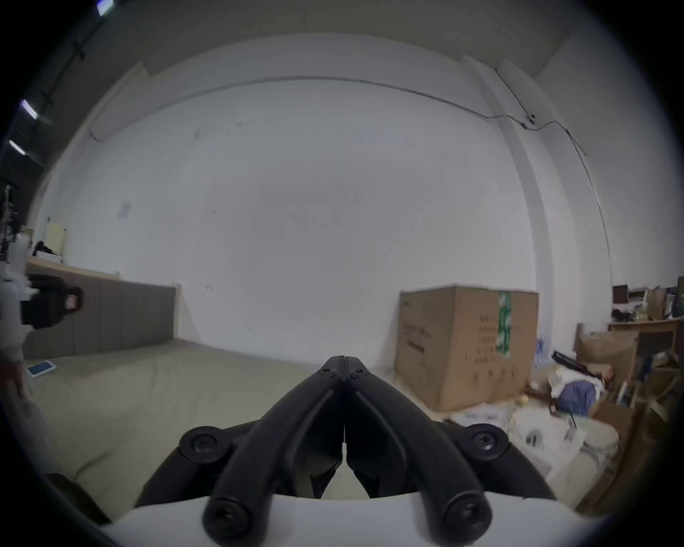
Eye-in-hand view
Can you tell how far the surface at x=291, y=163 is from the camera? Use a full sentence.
Along the camera's viewing axis, the surface at x=291, y=163 is 1.34 m out.
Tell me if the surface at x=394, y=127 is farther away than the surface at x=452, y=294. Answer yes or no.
yes
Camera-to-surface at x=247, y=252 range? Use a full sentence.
The surface at x=247, y=252 appears at a camera distance of 1.22 m.
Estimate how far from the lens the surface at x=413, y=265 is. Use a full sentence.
In this image, the depth of the surface at x=413, y=265 is roughly 1.28 m.
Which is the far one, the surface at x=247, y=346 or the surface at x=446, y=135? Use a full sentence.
When the surface at x=247, y=346 and the surface at x=446, y=135 are compared by camera distance, the farther is the surface at x=446, y=135.
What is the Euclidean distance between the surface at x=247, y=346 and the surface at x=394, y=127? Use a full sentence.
Taking depth into account, the surface at x=247, y=346 and the surface at x=394, y=127 are 2.06 m apart.
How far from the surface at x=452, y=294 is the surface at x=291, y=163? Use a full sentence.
distance from the surface at x=291, y=163 to the surface at x=452, y=294 is roughly 1.36 m
